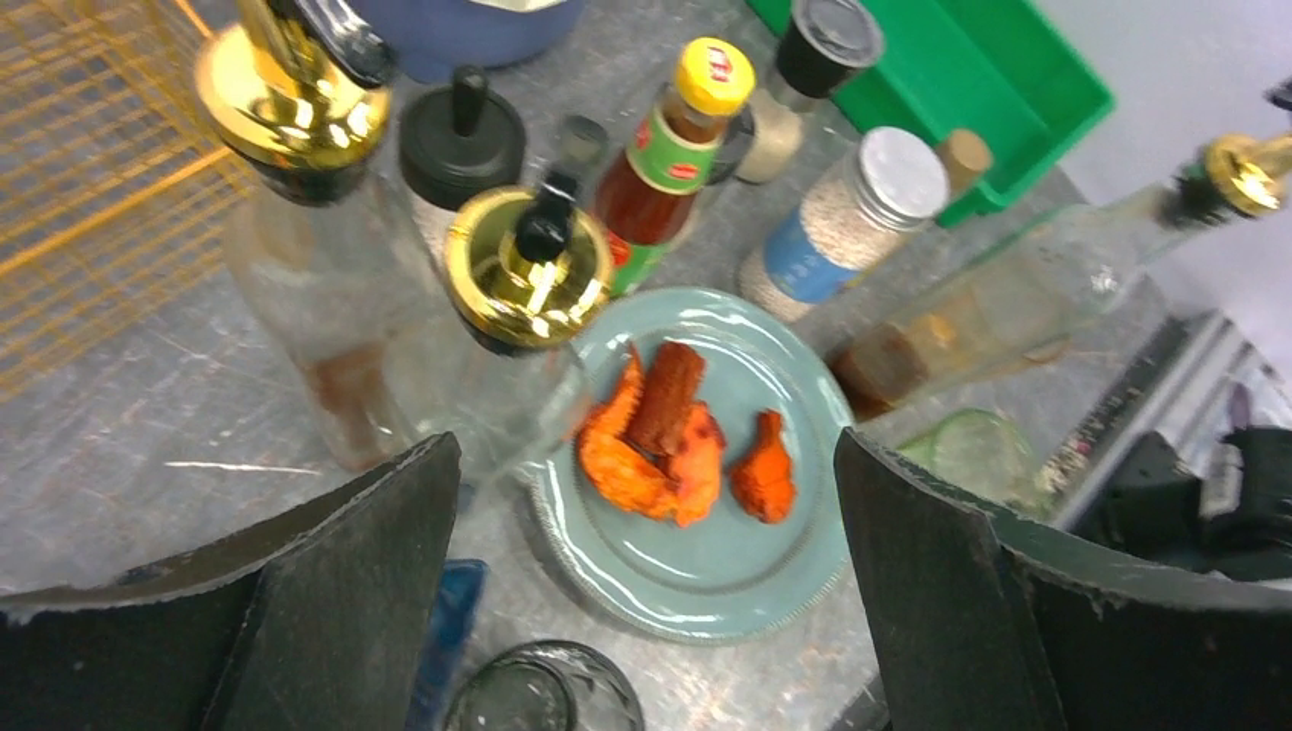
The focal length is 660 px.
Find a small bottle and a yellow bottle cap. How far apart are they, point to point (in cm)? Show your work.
Small bottle: pixel (876, 197), depth ~ 34.2 cm
Yellow bottle cap: pixel (715, 69), depth ~ 27.2 cm
Gap across the image ~ 9.7 cm
Depth gap = 34.2 - 27.2 = 7.0 cm
Total distance = sqrt(gap across the image**2 + depth gap**2) = sqrt(9.7**2 + 7.0**2) = 12.0 cm
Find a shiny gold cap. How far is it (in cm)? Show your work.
Location: (526, 300)
Opposite edges: (447, 239), (605, 303)
Span in the image = sqrt((605 - 447)**2 + (303 - 239)**2) = 170 px
Real span ~ 3.4 cm
Depth = focal length * real span / span in the image = 660 * 3.4 / 170 = 13.2 cm
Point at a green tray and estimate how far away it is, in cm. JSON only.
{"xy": [980, 69], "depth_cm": 66.2}
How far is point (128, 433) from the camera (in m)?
0.322
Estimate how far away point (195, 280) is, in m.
0.355
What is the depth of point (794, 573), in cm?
40.8
